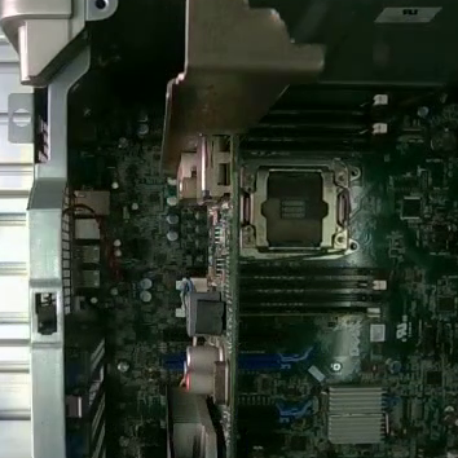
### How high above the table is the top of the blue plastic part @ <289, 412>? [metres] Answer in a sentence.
The top of the blue plastic part @ <289, 412> is 0.029 m above the table.

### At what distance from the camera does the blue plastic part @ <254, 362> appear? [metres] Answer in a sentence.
The range from the camera to the blue plastic part @ <254, 362> is 0.393 m.

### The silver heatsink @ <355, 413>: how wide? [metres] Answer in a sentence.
The silver heatsink @ <355, 413> has a width of 0.042 m.

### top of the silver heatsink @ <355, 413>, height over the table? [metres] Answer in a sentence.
The top of the silver heatsink @ <355, 413> is 0.020 m above the table.

